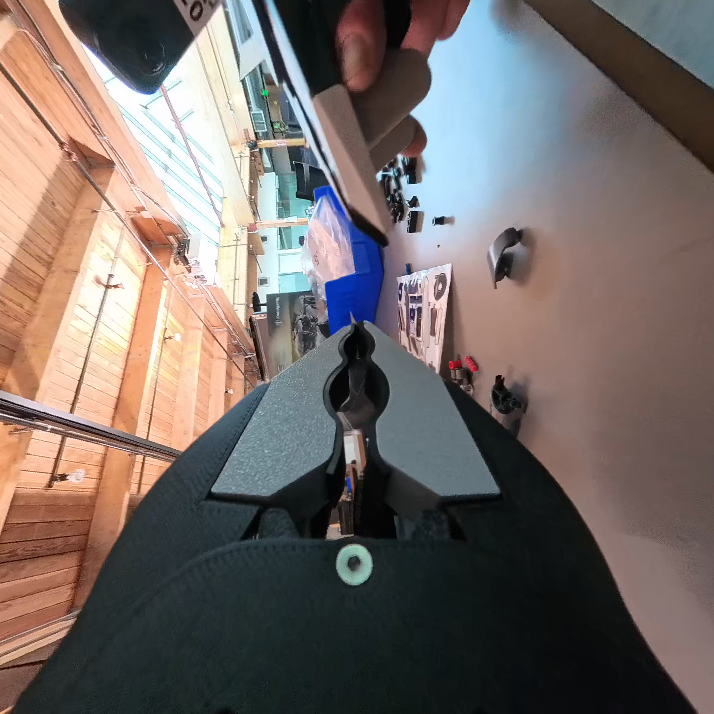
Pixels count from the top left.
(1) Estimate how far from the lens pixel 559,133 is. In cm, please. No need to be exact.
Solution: Close to 13 centimeters.
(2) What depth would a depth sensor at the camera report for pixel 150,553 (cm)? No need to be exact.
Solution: The depth is 5 centimeters.
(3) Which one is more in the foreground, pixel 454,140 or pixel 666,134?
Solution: Pixel 666,134 sits closer.
